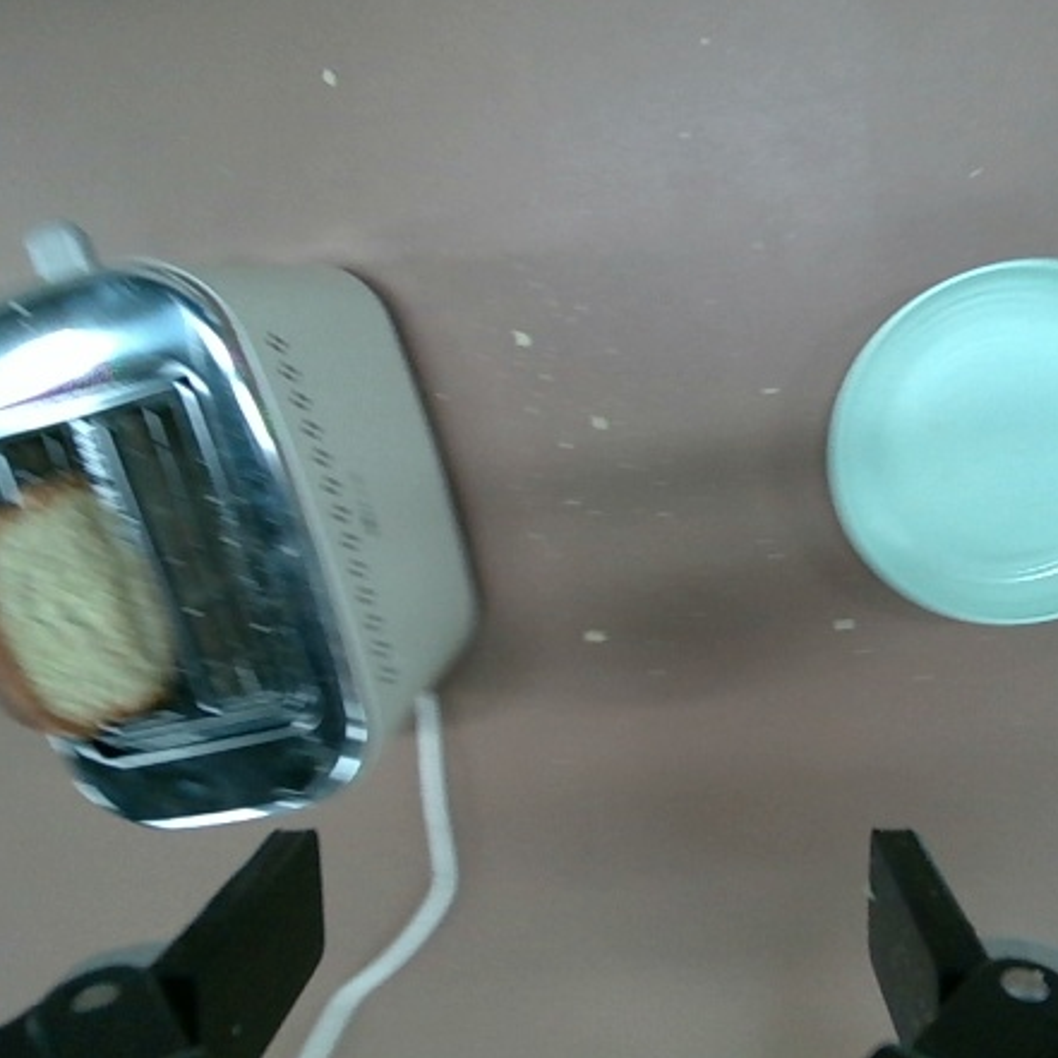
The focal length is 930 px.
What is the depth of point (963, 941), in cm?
11.6
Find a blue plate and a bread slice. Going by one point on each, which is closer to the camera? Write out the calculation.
Blue plate: at (1020, 457), depth ≈ 50.7 cm
Bread slice: at (70, 620), depth ≈ 38.0 cm
Compare the depths: 38.0 < 50.7
Answer: bread slice
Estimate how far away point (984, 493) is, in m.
0.514
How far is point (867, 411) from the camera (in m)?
0.510
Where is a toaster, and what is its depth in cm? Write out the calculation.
Pixel: (231, 404)
Opposite edges: (111, 266), (328, 792)
Size in the image = √((328 - 111)² + (792 - 266)²) = 569 px
True size ≈ 23.9 cm
Depth = focal length × true size / size in the image = 930 × 23.9 / 569 = 39.1 cm
